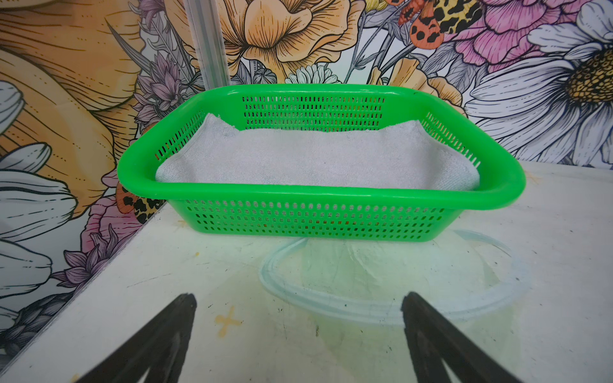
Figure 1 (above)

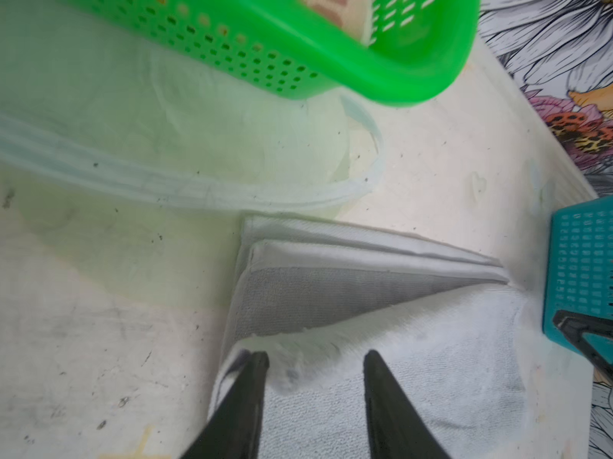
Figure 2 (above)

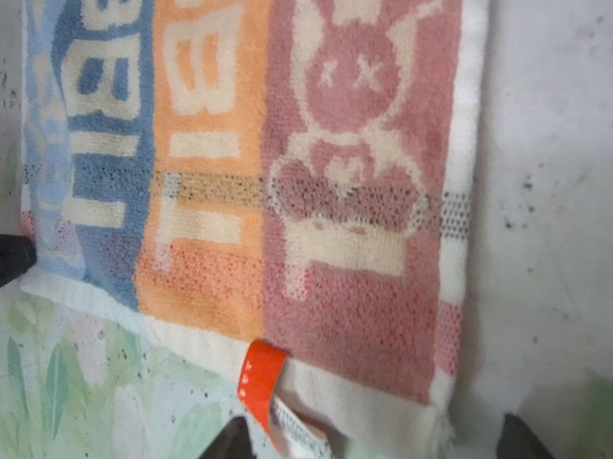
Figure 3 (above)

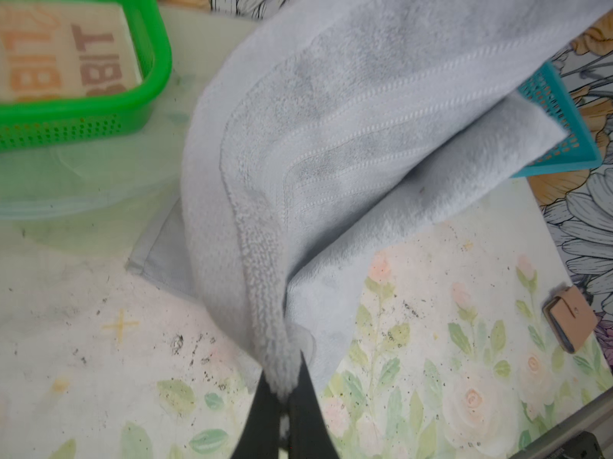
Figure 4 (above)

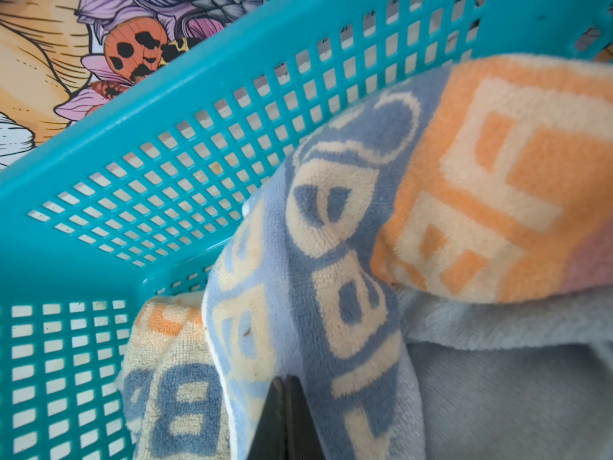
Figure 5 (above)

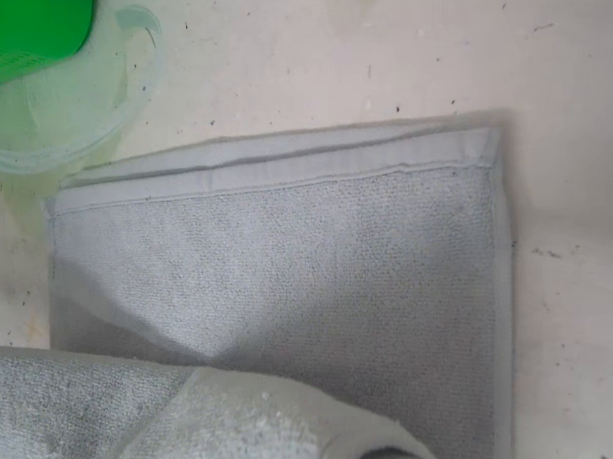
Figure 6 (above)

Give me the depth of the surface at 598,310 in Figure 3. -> 7.7 cm
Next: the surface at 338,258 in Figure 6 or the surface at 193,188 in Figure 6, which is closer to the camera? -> the surface at 338,258 in Figure 6
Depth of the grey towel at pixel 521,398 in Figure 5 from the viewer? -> 9.5 cm
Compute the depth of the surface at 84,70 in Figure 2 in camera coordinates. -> 12.8 cm
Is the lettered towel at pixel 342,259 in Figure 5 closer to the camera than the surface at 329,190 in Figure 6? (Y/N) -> Y
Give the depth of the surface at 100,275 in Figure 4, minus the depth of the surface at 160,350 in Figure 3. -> 7.7 cm
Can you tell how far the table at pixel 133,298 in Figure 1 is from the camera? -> 20.5 cm
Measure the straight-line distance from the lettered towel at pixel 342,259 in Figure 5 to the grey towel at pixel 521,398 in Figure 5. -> 7.7 cm
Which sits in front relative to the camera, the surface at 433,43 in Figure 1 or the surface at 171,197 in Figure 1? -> the surface at 171,197 in Figure 1
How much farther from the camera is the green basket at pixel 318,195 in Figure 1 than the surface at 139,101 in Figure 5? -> 5.5 cm
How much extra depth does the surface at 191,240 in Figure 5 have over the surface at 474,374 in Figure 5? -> 7.8 cm
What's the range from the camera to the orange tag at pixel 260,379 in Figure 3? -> 13.4 cm
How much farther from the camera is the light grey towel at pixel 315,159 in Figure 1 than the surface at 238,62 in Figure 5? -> 19.4 cm
